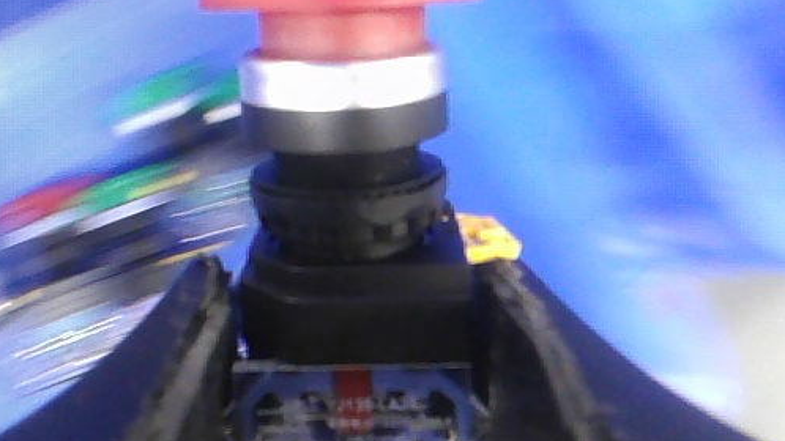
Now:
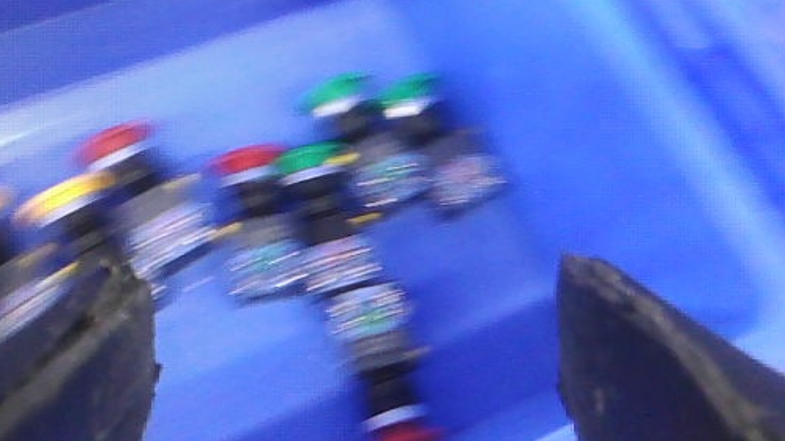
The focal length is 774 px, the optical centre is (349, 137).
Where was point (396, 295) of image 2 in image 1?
hidden
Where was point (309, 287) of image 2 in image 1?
hidden
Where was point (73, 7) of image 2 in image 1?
out of view
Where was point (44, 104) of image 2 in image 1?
out of view
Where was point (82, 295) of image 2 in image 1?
on the gripper
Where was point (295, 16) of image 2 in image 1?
[86, 2]
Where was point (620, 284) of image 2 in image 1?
on the gripper
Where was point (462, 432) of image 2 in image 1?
out of view
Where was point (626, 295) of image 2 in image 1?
on the gripper
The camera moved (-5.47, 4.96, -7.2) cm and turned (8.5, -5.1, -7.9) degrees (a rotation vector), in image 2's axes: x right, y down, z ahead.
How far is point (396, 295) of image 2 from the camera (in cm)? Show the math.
Match in image 1: hidden, so can't triangulate
Depth ≈ 38.0 cm
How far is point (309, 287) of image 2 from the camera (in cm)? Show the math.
Match in image 1: hidden, so can't triangulate
Depth ≈ 38.3 cm
